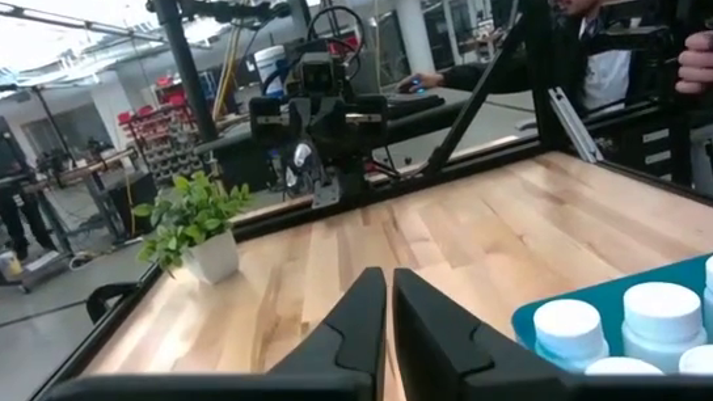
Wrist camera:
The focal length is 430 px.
Check: point 437,17 nearer than 7 feet to camera? Answer yes or no.
No

how far away is point 430,34 from the camera in this shot
Use feet. Digits only.
11.5

Between point 135,330 and point 49,156, which is nearer the lens?
point 135,330

What distance is point 439,47 from the camera at in feet? Digits only.
11.6

depth from camera for point 240,341
Use feet. Digits only.
1.3

